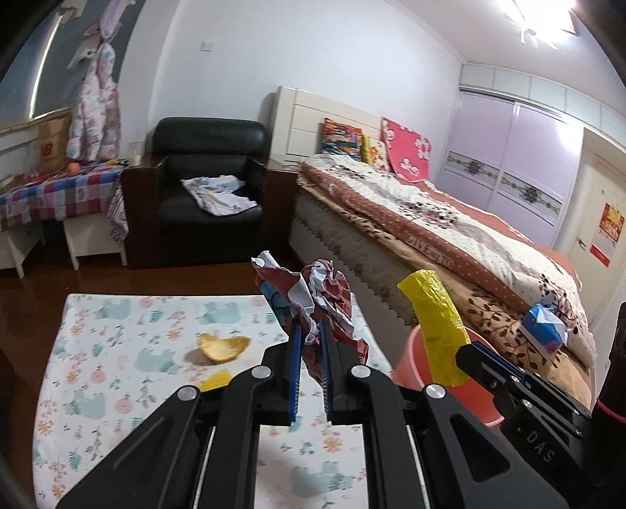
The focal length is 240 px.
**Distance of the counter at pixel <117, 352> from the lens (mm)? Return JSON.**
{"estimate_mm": 231}

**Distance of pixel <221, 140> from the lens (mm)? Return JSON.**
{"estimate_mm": 1375}

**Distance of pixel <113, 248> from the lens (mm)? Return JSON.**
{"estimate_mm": 958}

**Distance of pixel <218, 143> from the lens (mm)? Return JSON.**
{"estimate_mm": 1370}

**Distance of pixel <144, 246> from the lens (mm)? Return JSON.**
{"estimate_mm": 1011}

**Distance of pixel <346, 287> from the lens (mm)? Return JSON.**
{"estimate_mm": 157}

